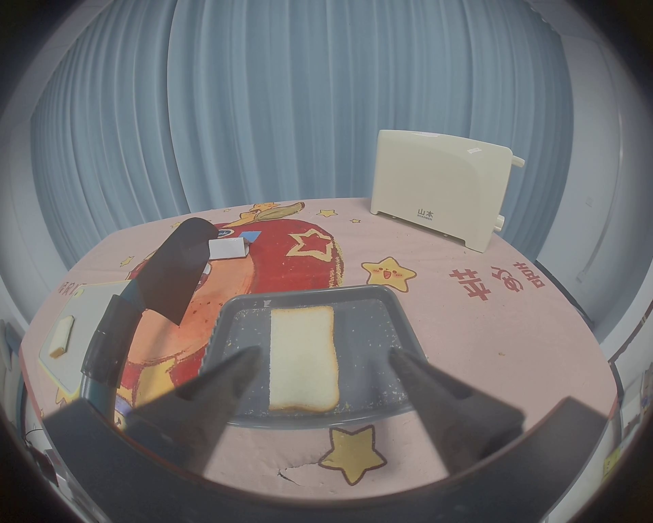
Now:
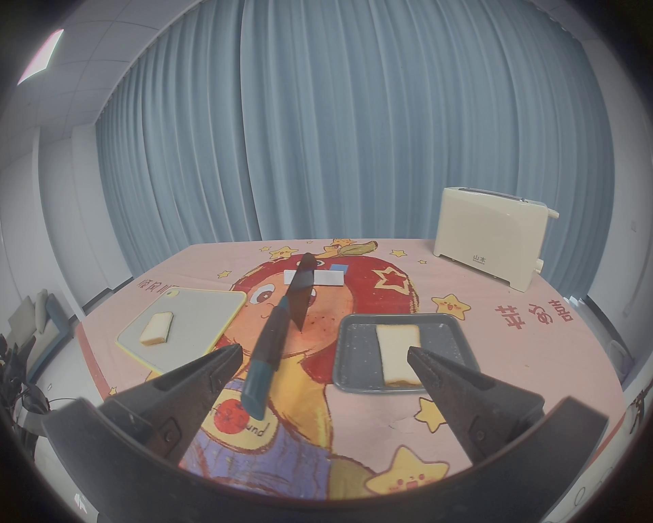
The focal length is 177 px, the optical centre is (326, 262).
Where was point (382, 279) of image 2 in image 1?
[298, 244]
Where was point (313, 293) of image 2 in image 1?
[207, 271]
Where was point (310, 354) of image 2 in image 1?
[182, 358]
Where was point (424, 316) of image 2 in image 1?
[347, 290]
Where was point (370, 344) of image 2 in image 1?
[260, 341]
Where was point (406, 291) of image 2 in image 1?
[328, 257]
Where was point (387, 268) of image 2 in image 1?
[309, 231]
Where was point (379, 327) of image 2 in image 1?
[274, 313]
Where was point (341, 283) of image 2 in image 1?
[243, 254]
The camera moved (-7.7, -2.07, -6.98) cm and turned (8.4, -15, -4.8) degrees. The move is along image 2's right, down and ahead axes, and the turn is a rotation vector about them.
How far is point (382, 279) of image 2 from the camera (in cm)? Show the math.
Same point in image 1: (298, 244)
Lens distortion: small
With the camera's turn undone = (298, 244) rotated by (-8.4, 15, 4.8) degrees = (345, 270)
Shift in x = 345 - 382 = -37 px
Pixels from centre = 345 - 326 = 19 px
Depth = (focal length * move right - pixels from centre * move ahead) / shift = (177 * (-7.7) - 19 * (-6.98)) / (-37) = (-1362.9 - (-132.62)) / (-37) = -1230.28 / (-37) = 33.3 cm
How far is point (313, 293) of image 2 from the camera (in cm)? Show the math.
Same point in image 1: (207, 271)
Lens distortion: too large to triangulate
Depth by eye: about 30.6 cm
